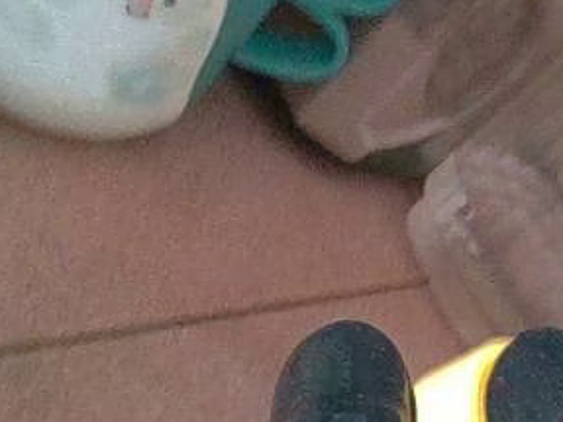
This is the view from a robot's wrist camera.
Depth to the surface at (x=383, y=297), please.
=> approx. 25.2 cm
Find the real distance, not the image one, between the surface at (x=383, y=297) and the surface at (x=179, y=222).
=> approx. 7.3 cm
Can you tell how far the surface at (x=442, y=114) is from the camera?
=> approx. 25.4 cm
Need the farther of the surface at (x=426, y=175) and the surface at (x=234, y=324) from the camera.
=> the surface at (x=426, y=175)
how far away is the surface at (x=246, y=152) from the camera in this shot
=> approx. 25.2 cm
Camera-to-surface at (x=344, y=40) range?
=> approx. 22.7 cm
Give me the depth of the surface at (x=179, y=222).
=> approx. 21.7 cm
